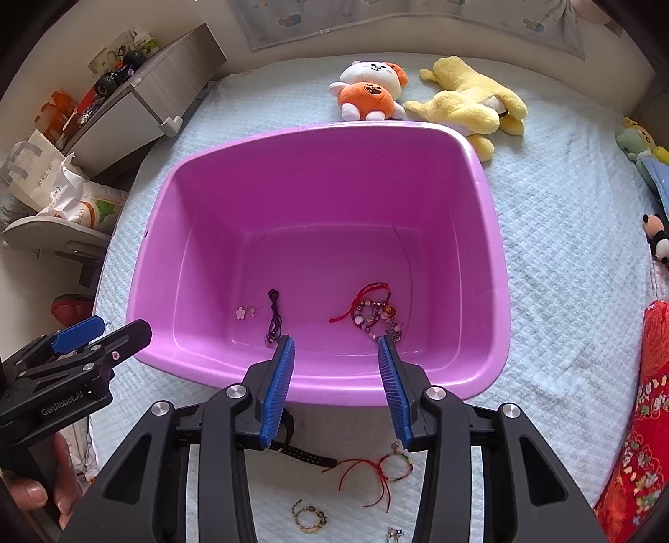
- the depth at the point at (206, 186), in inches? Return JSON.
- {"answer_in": 11.7}
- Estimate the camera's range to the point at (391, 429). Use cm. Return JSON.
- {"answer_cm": 30.7}
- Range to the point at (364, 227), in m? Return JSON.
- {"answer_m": 0.389}
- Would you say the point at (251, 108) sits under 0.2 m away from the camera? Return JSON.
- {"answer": false}
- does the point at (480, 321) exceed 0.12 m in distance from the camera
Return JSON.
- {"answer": true}
